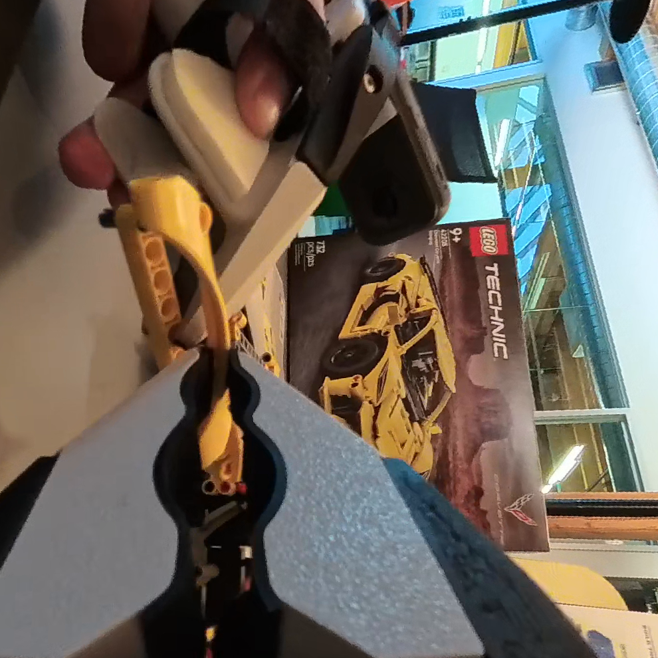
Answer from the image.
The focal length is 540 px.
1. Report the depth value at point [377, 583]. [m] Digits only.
0.071
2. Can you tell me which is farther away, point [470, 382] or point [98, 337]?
point [470, 382]
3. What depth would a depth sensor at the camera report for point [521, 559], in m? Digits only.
0.551
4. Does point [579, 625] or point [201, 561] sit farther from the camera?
point [579, 625]
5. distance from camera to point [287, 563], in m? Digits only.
0.071
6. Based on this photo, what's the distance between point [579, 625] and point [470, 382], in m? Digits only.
0.259
